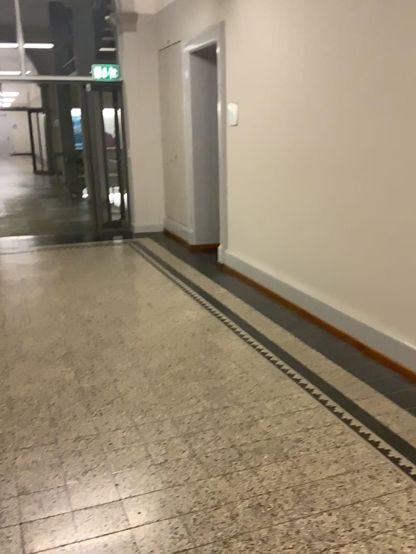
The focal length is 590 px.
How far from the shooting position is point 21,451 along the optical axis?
286 cm

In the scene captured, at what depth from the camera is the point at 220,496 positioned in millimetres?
2468

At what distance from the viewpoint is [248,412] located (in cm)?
320

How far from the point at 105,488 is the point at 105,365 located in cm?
139

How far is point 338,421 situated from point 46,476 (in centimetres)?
146

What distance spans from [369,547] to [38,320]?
3326 millimetres

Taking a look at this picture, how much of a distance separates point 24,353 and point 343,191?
2.51m

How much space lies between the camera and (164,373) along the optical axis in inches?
147

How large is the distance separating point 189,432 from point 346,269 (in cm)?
192

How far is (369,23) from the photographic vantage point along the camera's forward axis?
380 cm

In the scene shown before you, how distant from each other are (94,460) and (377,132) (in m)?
2.62

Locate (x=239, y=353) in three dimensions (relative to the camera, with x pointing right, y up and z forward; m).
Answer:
(0.22, -0.52, 4.00)

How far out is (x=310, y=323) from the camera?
460cm

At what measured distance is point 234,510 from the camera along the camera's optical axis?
2.37 m

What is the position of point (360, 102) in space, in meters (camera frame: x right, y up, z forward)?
(1.02, 1.17, 3.97)

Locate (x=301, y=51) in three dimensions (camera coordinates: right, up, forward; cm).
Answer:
(74, 177, 468)

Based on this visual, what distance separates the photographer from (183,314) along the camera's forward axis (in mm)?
4845

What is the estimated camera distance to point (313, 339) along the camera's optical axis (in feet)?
13.8
